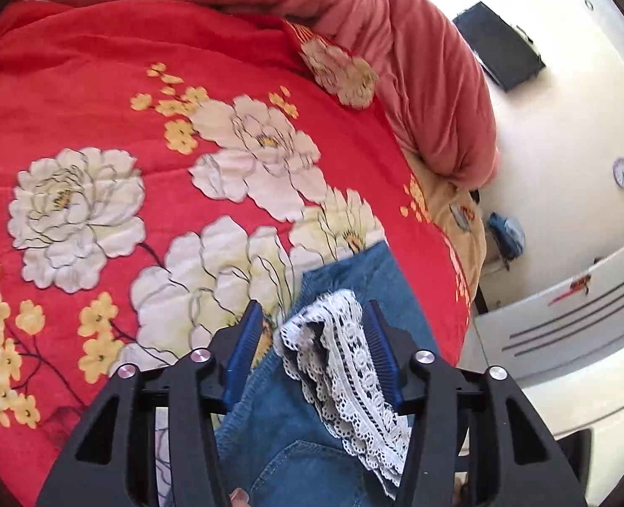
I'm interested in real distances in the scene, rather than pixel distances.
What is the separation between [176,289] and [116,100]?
0.600 feet

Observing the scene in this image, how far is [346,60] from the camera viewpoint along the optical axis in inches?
12.97

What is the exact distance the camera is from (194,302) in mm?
149

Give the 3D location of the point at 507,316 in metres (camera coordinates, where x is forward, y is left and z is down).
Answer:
(1.564, -1.542, 0.512)

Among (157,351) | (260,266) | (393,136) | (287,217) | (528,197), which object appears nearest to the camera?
(157,351)

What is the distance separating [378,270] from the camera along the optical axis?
24.0 cm

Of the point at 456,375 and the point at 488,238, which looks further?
the point at 488,238

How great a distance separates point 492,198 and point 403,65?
167.5 cm

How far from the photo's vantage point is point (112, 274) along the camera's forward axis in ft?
0.395

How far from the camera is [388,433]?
155 mm

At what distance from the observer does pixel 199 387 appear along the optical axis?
6.3cm

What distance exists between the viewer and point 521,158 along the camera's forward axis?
1359mm

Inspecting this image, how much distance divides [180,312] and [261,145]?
7.06 inches

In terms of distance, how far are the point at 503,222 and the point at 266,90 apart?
1884 mm

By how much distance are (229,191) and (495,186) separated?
6.773 feet

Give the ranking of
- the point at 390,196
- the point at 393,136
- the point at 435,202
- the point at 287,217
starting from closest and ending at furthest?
the point at 287,217 → the point at 390,196 → the point at 393,136 → the point at 435,202

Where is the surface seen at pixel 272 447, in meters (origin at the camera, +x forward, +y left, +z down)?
(0.124, 0.024, 0.119)

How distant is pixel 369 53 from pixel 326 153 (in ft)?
1.017

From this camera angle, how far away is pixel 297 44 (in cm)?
31.0

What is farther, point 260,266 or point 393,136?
point 393,136

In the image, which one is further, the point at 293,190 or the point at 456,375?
the point at 293,190

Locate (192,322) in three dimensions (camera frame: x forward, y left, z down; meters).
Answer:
(0.143, 0.073, 0.043)

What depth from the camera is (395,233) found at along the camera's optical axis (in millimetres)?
347
